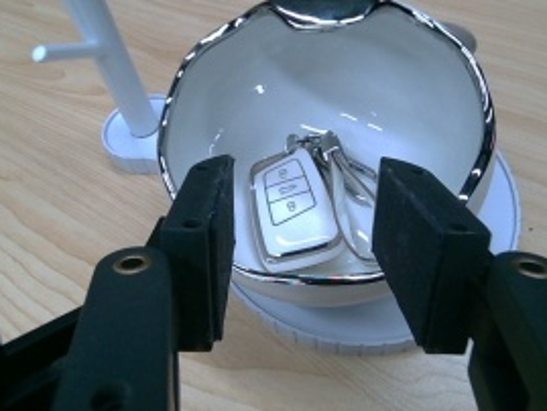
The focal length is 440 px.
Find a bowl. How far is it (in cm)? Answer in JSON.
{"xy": [334, 62], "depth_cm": 21.7}
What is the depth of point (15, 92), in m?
0.357
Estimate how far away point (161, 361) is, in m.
0.054
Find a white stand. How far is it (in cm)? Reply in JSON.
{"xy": [131, 125], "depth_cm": 28.2}
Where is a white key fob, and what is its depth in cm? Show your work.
Pixel: (297, 237)
Opposite edges: (256, 221), (330, 199)
Size in the image = √((330 − 256)² + (221 − 199)²) = 77 px
Actual size ≈ 3.7 cm
Depth = focal length × actual size ÷ size in the image = 440 × 3.7 ÷ 77 = 21.1 cm
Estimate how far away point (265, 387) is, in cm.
20.3
